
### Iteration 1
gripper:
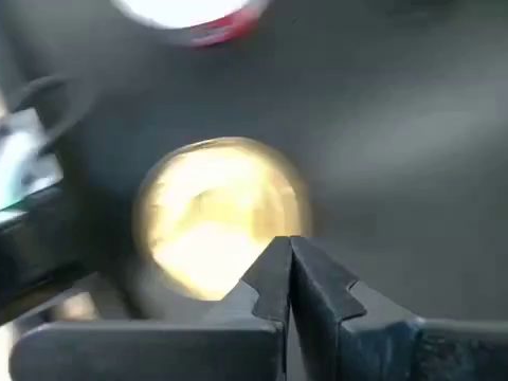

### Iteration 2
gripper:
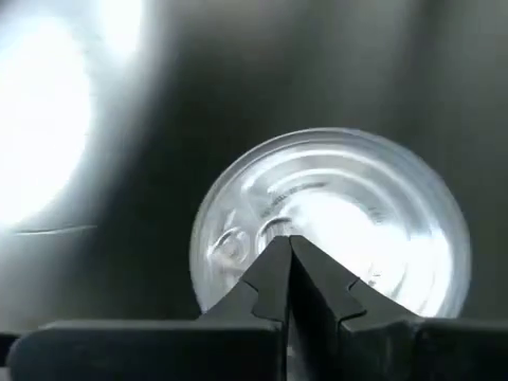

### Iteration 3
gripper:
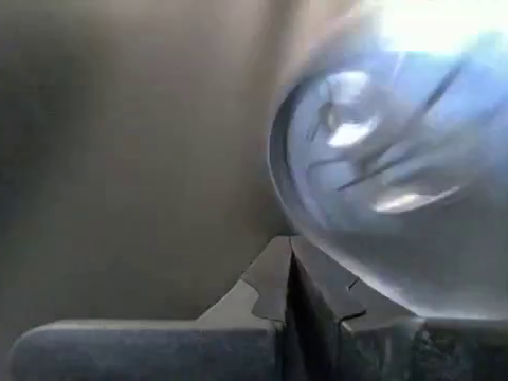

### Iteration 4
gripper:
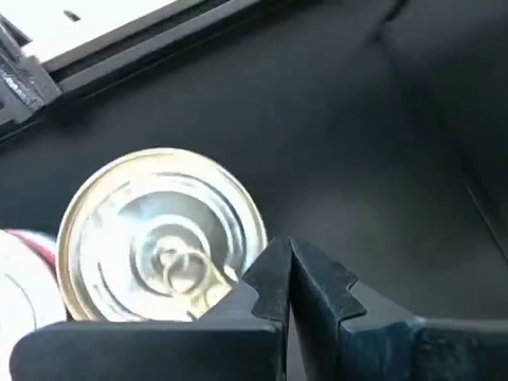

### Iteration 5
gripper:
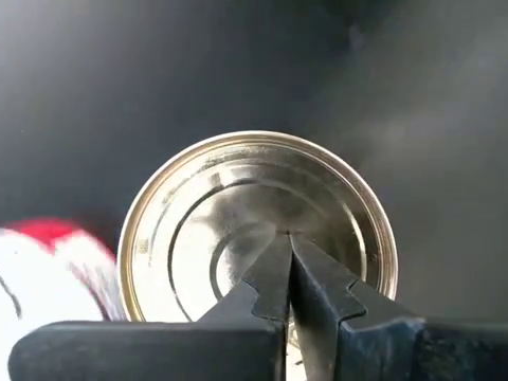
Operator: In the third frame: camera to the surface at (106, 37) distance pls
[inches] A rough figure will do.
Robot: 6
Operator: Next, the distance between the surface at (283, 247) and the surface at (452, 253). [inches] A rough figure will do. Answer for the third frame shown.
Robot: 3
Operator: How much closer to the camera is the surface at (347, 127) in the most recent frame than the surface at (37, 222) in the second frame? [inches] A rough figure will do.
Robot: 2
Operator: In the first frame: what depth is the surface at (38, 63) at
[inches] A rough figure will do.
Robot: 9
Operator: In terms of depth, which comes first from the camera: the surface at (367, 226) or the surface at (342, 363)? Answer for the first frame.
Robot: surface at (342, 363)
